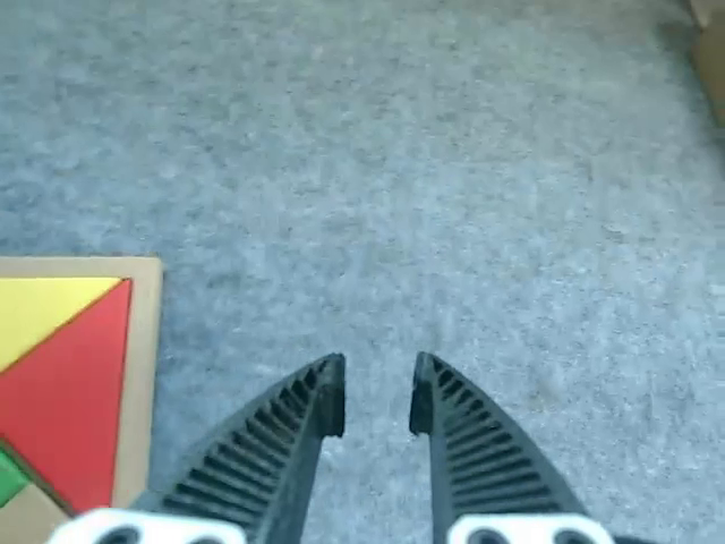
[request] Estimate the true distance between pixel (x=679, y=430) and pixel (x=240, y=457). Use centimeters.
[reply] 24 centimeters
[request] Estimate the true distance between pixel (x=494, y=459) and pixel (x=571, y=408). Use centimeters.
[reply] 17 centimeters
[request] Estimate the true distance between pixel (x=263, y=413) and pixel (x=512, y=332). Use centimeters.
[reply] 17 centimeters
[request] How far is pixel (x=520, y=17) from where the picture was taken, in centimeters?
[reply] 36 centimeters
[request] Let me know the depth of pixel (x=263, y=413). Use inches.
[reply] 4 inches
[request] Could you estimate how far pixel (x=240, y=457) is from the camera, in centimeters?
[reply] 9 centimeters
